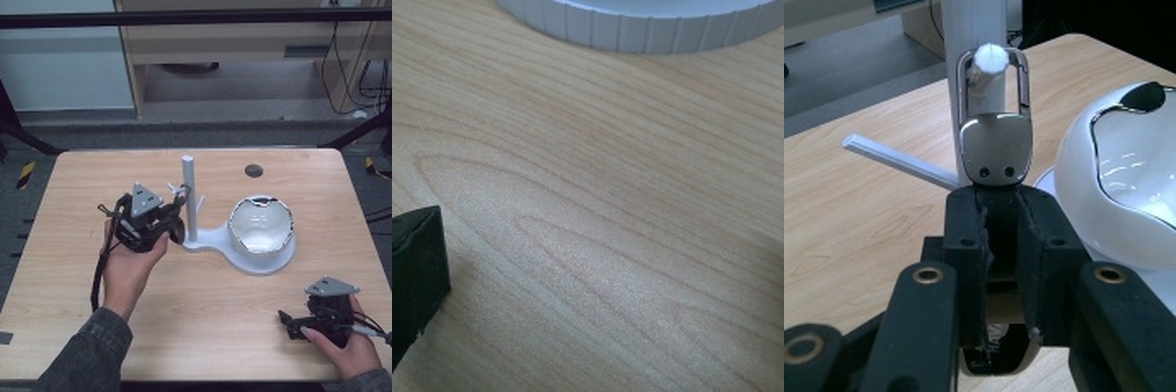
At what distance from the camera does the spot at pixel (1054, 275) appear?
1. 1.5 centimetres
2. 2.6 centimetres
3. 4.6 centimetres
4. 8.0 centimetres
4
Please verify whether the lens is less than 50 centimetres from the bowl at pixel (1170, 174).
1. Yes
2. No
1
Between the spot at pixel (1123, 142) and the short white peg at pixel (989, 58), what's closest to the camera?
1. the short white peg at pixel (989, 58)
2. the spot at pixel (1123, 142)
1
Work out whether the post at pixel (973, 17) or the spot at pixel (922, 106) is the more distant one.
1. the post at pixel (973, 17)
2. the spot at pixel (922, 106)
2
